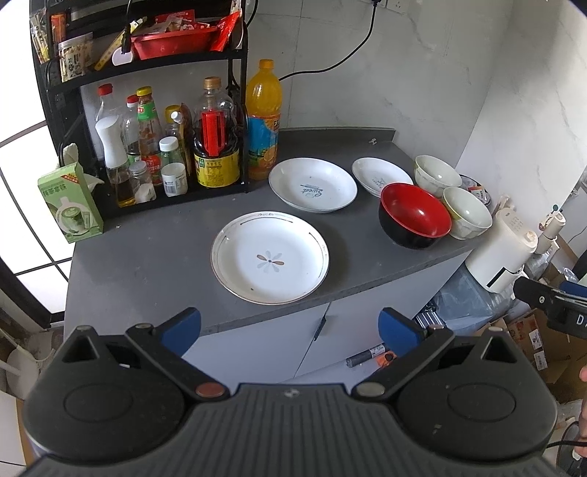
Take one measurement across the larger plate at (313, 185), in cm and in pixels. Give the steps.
True size: about 20.6 cm
Edge pixels: (268, 176), (357, 193)
Size in the image = sqrt((357 - 268)^2 + (193 - 176)^2) = 91 px
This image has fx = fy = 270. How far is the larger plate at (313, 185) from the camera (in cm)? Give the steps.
Distance = focal length * true size / size in the image = 270 * 20.6 / 91 = 61.1 cm
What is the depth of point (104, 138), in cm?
41.3
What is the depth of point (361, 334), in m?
0.80
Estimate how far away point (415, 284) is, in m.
0.64
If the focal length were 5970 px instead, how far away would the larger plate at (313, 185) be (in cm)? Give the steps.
Distance = focal length * true size / size in the image = 5970 * 20.6 / 91 = 1351.5 cm
